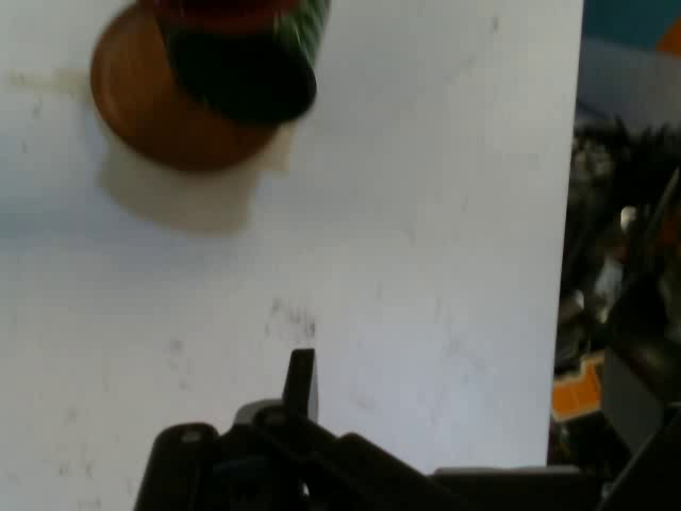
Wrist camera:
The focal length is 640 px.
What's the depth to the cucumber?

This photo doesn't show any cucumber.

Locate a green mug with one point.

(250, 69)

